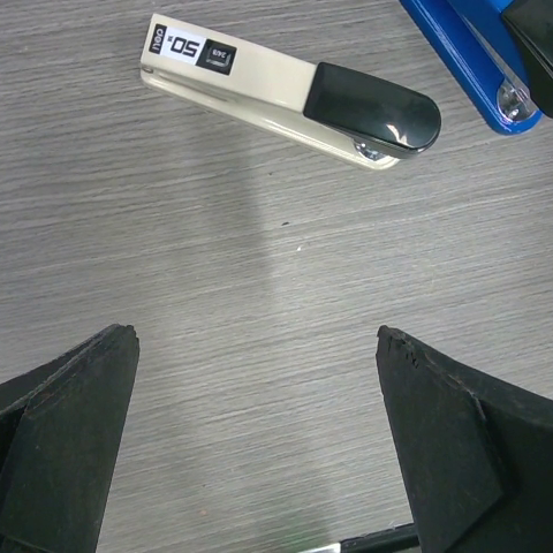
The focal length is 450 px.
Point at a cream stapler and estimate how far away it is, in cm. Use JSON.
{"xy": [364, 120], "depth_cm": 20.5}
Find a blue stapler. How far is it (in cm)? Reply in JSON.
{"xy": [525, 58], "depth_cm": 21.5}
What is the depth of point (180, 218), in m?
0.259
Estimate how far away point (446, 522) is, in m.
0.094
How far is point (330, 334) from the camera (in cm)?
28.7
